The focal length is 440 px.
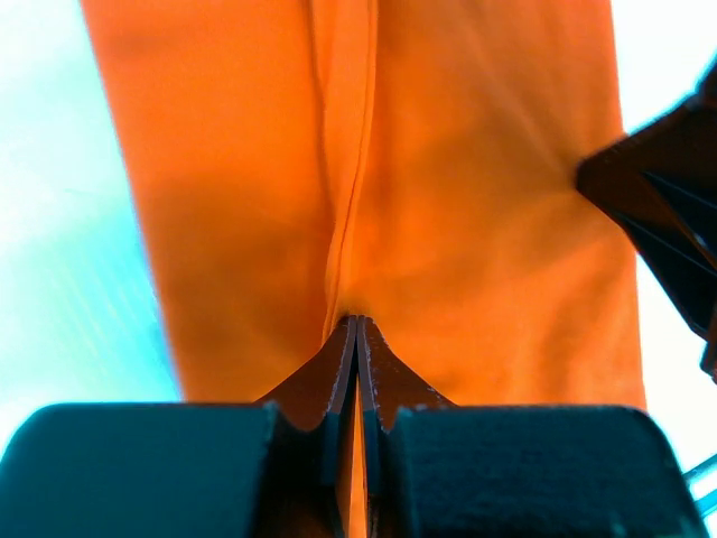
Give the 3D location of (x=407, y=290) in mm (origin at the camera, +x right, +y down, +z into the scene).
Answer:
(16, 5, 155)

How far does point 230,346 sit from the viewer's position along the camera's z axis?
149mm

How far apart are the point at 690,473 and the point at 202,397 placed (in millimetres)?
215

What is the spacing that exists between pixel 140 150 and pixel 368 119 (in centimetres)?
7.3

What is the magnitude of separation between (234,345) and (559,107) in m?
0.146

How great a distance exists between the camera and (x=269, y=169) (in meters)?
0.145

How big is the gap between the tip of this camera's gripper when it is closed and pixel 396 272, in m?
0.023

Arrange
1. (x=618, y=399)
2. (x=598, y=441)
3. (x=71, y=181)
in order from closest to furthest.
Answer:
(x=598, y=441) → (x=71, y=181) → (x=618, y=399)

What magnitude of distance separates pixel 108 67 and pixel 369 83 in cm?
8.1

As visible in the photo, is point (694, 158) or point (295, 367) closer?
point (694, 158)

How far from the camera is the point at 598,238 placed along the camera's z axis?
0.169 m

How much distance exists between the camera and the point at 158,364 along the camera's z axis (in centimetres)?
14.8

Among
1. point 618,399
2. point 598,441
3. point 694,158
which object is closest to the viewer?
point 598,441

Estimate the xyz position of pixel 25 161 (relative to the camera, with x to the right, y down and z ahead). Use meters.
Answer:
(-0.103, -0.035, 0.133)

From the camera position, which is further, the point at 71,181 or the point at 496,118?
the point at 496,118

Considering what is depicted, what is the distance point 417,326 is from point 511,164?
68mm

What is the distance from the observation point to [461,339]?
0.161 metres

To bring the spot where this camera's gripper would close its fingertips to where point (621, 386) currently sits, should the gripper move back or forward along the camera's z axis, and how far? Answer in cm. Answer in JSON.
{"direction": "forward", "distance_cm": 3.2}

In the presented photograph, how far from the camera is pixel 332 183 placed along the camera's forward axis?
5.80 inches

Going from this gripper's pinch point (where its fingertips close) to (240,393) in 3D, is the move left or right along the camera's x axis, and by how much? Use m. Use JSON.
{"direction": "left", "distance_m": 0.041}

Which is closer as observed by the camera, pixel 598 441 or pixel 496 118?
pixel 598 441

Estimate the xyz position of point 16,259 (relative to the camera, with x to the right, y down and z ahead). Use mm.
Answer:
(-108, -5, 136)

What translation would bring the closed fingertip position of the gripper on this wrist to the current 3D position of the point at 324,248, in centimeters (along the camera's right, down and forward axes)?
(-1.1, -2.7, 0.1)

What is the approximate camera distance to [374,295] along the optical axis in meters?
0.153

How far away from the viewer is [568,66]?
16.2 centimetres

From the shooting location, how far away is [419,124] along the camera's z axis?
15.2 centimetres

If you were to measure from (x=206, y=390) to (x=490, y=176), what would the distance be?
0.125 meters
